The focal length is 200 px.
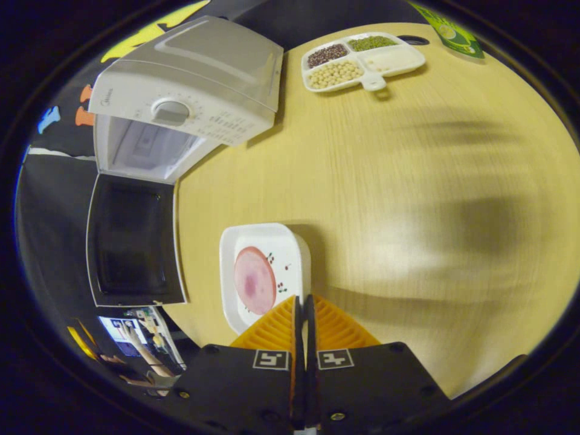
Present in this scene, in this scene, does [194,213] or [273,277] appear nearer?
[273,277]

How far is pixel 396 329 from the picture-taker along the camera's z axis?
0.117 meters

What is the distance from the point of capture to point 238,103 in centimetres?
16.7

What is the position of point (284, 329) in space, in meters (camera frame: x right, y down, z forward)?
(-0.004, 0.074, 0.095)

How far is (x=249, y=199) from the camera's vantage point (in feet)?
0.822

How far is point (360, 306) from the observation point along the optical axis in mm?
142

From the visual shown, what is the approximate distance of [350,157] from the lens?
0.163 meters

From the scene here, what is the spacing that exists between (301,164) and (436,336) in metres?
0.229

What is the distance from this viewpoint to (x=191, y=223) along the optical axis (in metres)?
0.377

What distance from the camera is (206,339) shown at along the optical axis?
340mm

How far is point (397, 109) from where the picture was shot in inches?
5.23

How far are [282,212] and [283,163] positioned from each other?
0.214 feet

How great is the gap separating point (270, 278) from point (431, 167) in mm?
187

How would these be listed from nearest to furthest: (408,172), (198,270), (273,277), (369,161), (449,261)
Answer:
(449,261)
(408,172)
(369,161)
(273,277)
(198,270)

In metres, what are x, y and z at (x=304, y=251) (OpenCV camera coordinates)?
(0.011, 0.029, 0.147)

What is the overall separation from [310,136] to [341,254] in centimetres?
14.4

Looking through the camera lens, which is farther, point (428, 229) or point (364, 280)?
point (364, 280)

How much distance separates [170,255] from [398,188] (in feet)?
1.604

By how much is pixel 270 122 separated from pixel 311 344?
0.785 feet

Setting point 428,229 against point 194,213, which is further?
point 194,213

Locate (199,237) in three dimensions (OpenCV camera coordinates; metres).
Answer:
(-0.179, 0.044, 0.349)

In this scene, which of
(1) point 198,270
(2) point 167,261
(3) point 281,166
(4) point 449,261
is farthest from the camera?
(2) point 167,261

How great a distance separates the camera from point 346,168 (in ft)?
0.542
